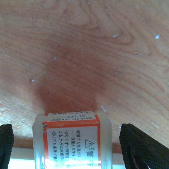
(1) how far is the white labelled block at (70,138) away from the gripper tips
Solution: Looks like 0.3 inches.
